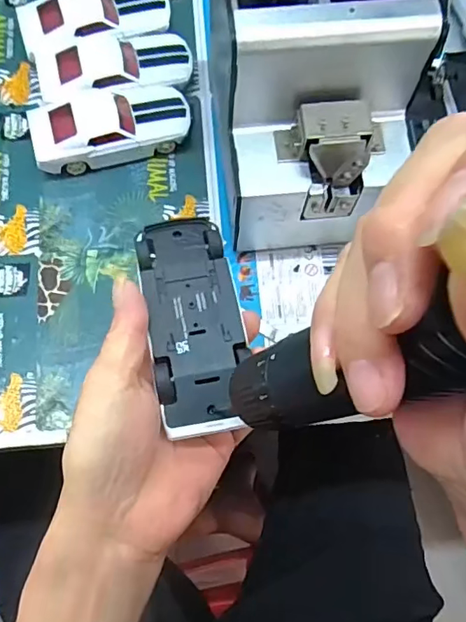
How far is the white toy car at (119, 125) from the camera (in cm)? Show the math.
Opposite edges: (32, 144), (190, 108)
Actual size ≈ 13.4 cm
Apparent size = √((190 − 32)² + (144 − 108)²) = 162 px
Focal length ≈ 510 px
Distance = focal length × actual size ÷ apparent size = 510 × 13.4 ÷ 162 = 42.2 cm
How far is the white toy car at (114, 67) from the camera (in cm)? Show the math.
Opposite edges: (36, 72), (191, 53)
Actual size ≈ 13.4 cm
Apparent size = √((191 − 36)² + (72 − 53)²) = 156 px
Distance = focal length × actual size ÷ apparent size = 510 × 13.4 ÷ 156 = 43.8 cm
